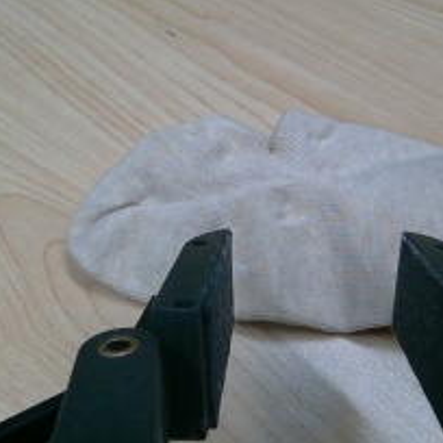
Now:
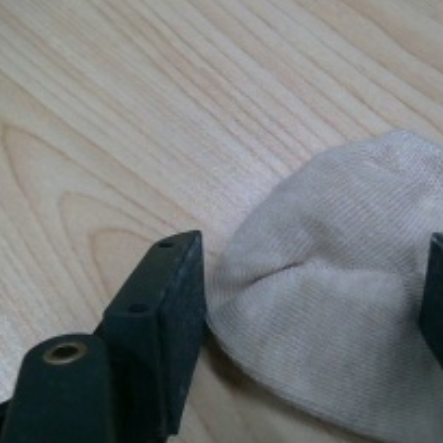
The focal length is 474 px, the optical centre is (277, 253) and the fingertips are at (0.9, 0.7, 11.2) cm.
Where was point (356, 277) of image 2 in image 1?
[173, 206]
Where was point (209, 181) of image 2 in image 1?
[83, 160]
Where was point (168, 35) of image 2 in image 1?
[61, 66]
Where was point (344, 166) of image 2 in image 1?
[167, 137]
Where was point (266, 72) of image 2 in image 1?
[134, 88]
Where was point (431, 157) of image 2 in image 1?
[229, 129]
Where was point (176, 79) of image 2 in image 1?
[65, 95]
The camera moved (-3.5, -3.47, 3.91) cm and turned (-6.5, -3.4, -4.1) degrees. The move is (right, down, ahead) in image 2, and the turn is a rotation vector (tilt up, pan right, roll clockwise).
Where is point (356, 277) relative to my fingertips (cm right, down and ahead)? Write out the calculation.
In image 1: (173, 206)
Lens distortion: small
Corrected for the turn = (173, 206) rotated by (6.5, 3.4, 4.1) degrees = (206, 145)
Shift in x = 206 - 356 = -150 px
Pixels from centre = 206 - 277 = -71 px
Depth = (focal length * move right - pixels from centre * move ahead) / shift = (474 * (-3.5) - (-71) * 3.91) / (-150) = (-1659 - (-277.61)) / (-150) = -1381.39 / (-150) = 9.2 cm
Right of the camera = (x - centre x) * depth / focal length = (356 - 277) * 9.2 / 474 = 1.5 cm
Down from the camera = (y - centre y) * depth / focal length = (277 - 253) * 9.2 / 474 = 0.5 cm
Offset = (right, down, depth) - fingertips = (1.5, 0.5, 9.2) - (0.9, 0.7, 11.2) = (0.6, -0.2, -2.0) cm
Between the fingers? yes
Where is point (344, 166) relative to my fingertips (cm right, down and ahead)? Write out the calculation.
In image 1: (167, 137)
Lens distortion: small
Corrected for the turn = (167, 137) rotated by (6.5, 3.4, 4.1) degrees = (204, 73)
Shift in x = 204 - 344 = -140 px
Pixels from centre = 204 - 277 = -73 px
Depth = (focal length * move right - pixels from centre * move ahead) / shift = (474 * (-3.5) - (-73) * 3.91) / (-140) = (-1659 - (-285.43)) / (-140) = -1373.57 / (-140) = 9.8 cm
Right of the camera = (x - centre x) * depth / focal length = (344 - 277) * 9.8 / 474 = 1.4 cm
Down from the camera = (y - centre y) * depth / focal length = (166 - 253) * 9.8 / 474 = -1.8 cm
Offset = (right, down, depth) - fingertips = (1.4, -1.8, 9.8) - (0.9, 0.7, 11.2) = (0.5, -2.5, -1.4) cm
Between the fingers? no
